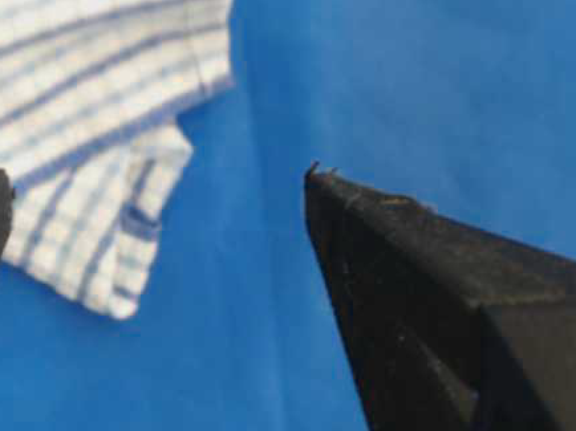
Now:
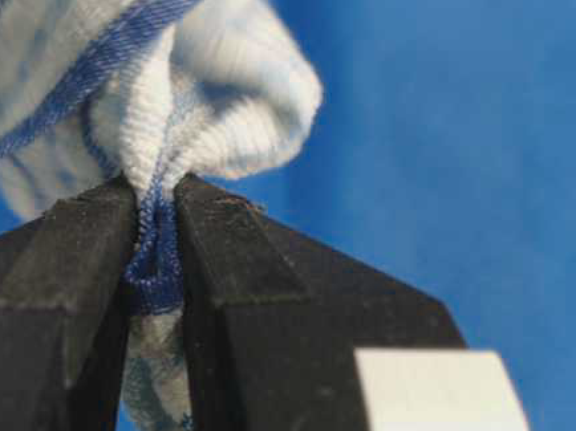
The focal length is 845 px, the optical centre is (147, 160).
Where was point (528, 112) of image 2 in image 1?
[459, 146]
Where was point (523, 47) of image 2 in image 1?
[452, 93]
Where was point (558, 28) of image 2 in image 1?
[480, 78]
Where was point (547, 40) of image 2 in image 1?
[471, 88]
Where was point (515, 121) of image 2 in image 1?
[448, 154]
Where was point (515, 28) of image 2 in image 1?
[445, 79]
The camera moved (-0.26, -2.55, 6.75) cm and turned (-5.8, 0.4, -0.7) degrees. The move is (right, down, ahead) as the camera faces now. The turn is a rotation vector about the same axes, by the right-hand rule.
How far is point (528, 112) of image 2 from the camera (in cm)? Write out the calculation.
Same point in image 1: (459, 146)
Lens distortion: small
Corrected for the turn = (459, 146) rotated by (5.8, -0.4, 0.7) degrees = (455, 64)
Disparity in x = 455 − 528 = -73 px
Pixels from centre = 455 − 147 = 308 px
Depth = (focal length × move right − pixels from centre × move ahead) / disparity = (845 × (-0.26) − 308 × 6.75) / (-73) = (-219.7 − 2079) / (-73) = -2298.7 / (-73) = 31.5 cm
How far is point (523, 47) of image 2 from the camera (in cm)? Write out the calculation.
Same point in image 1: (452, 93)
Lens distortion: small
Corrected for the turn = (452, 93) rotated by (5.8, -0.4, 0.7) degrees = (451, 10)
Disparity in x = 451 − 523 = -72 px
Pixels from centre = 451 − 147 = 304 px
Depth = (focal length × move right − pixels from centre × move ahead) / disparity = (845 × (-0.26) − 304 × 6.75) / (-72) = (-219.7 − 2052) / (-72) = -2271.7 / (-72) = 31.6 cm
